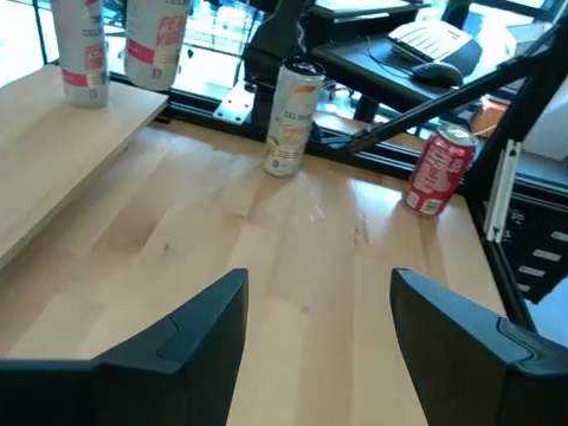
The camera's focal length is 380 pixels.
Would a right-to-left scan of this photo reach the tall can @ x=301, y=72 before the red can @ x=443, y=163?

no

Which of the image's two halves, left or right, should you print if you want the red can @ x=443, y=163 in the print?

right

